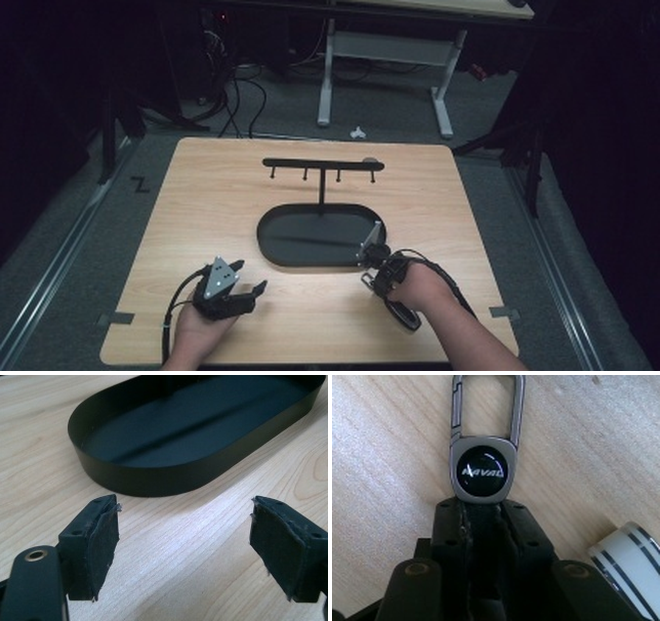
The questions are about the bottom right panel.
Between the grey metal carabiner keychain at column 484, row 437 and pixel column 549, row 419, what's closest to the camera? Reply in plain English.
Answer:
The grey metal carabiner keychain at column 484, row 437, by the look of it.
dist the grey metal carabiner keychain at column 484, row 437 to pixel column 582, row 497? (in centimeters) Reply in plain English.
Answer:
Best guess: 4.7 centimetres.
Depth of pixel column 340, row 594 from the viewer? (in centimeters) Reply in plain English.
Answer:
10.8 centimetres, roughly.
